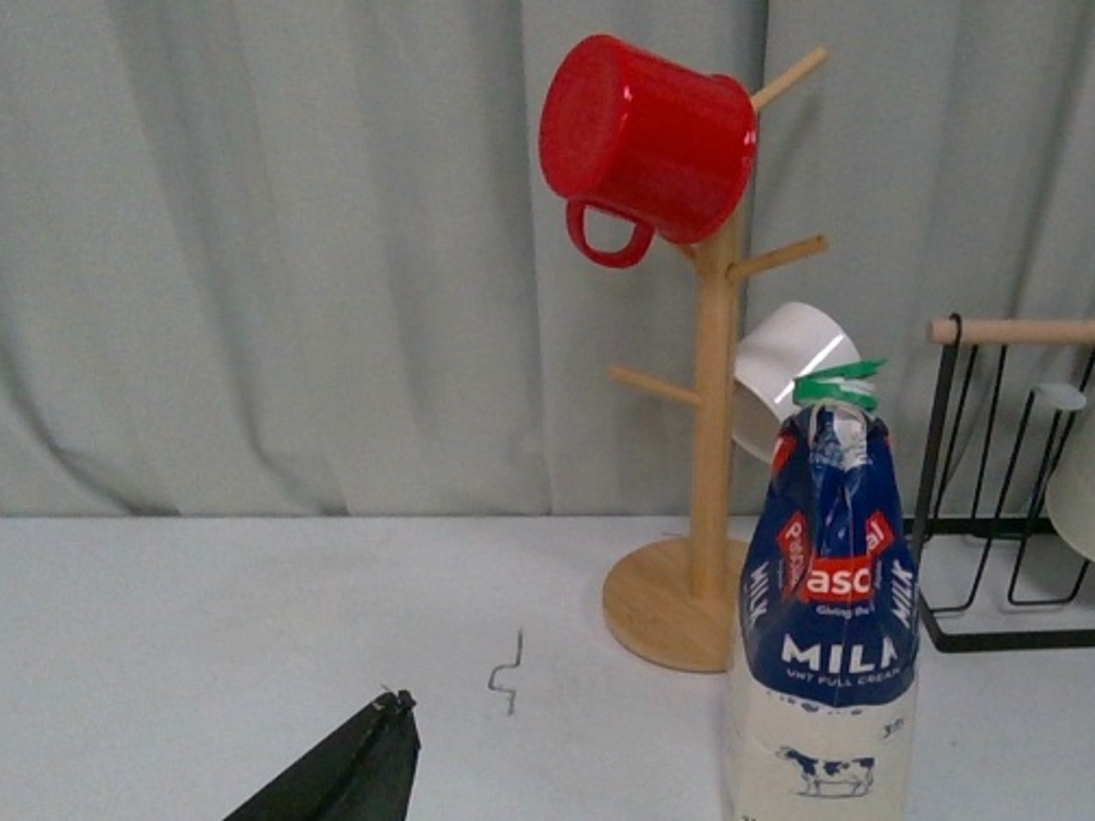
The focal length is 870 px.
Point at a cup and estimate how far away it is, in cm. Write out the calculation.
Position in the image: (645, 136)
Endpoints: (540, 127), (742, 197)
Size in pixels = √((742 − 540)² + (197 − 127)²) = 214 px
Physical size ≈ 9.1 cm
Distance = focal length × physical size ÷ size in pixels = 870 × 9.1 ÷ 214 = 37.0 cm
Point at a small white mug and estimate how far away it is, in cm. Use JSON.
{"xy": [800, 340], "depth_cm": 47.1}
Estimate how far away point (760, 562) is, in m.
0.333
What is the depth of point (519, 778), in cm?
42.0
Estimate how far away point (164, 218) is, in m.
0.474
